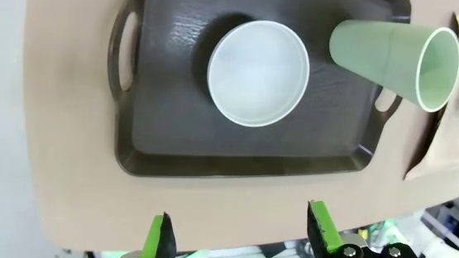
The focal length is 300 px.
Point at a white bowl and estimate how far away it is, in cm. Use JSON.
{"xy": [259, 65], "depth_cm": 35.5}
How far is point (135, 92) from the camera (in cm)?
33.4
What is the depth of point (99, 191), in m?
0.367
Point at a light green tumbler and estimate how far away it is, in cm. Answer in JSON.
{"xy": [413, 59], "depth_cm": 24.2}
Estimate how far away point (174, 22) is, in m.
0.321
